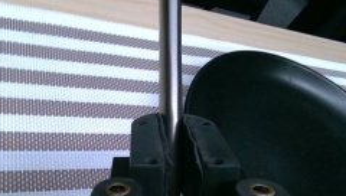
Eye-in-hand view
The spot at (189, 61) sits 259 mm from the camera.
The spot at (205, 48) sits 280 mm from the camera.
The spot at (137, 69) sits 225 mm from the camera.
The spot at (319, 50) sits 378 mm from the camera.
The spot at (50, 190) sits 144 mm from the camera.
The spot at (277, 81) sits 261 mm from the camera.
